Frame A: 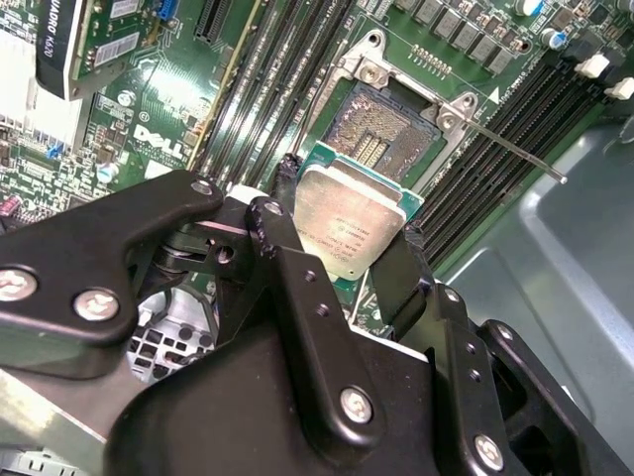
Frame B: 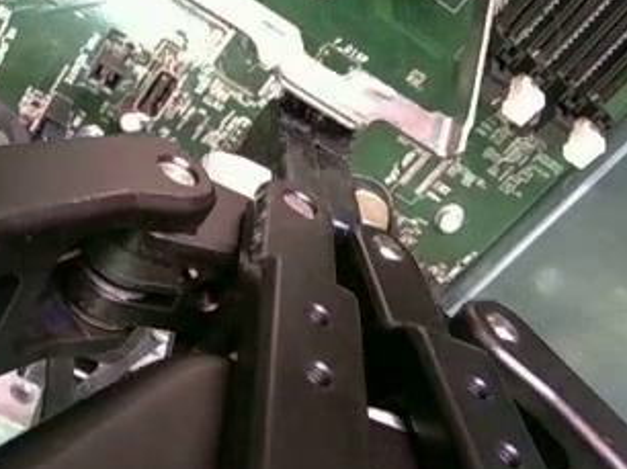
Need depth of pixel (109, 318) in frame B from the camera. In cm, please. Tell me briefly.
It's about 11 centimetres away.
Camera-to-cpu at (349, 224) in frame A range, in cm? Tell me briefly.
I'd estimate 15 centimetres.
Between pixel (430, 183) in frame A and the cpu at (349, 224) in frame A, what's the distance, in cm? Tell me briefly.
9 centimetres
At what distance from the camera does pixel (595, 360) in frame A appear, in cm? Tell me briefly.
Pixel (595, 360) in frame A sits about 15 centimetres away.
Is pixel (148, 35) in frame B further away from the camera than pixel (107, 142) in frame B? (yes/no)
yes
